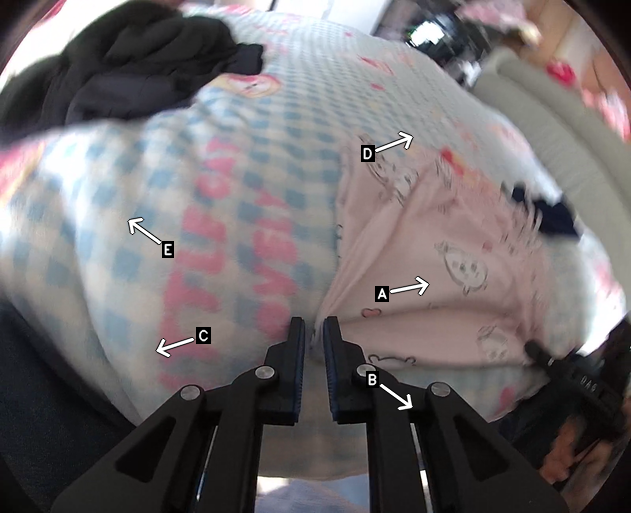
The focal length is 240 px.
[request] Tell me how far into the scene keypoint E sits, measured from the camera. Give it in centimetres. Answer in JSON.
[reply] {"value_cm": 9.7}
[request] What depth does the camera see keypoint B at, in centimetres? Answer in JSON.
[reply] {"value_cm": 6.2}
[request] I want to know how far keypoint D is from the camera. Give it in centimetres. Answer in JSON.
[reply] {"value_cm": 29.6}
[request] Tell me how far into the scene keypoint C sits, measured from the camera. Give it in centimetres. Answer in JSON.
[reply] {"value_cm": 8.3}
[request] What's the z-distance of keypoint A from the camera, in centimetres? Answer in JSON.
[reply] {"value_cm": 12.5}
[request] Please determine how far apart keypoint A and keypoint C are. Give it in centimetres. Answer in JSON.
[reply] {"value_cm": 13.7}
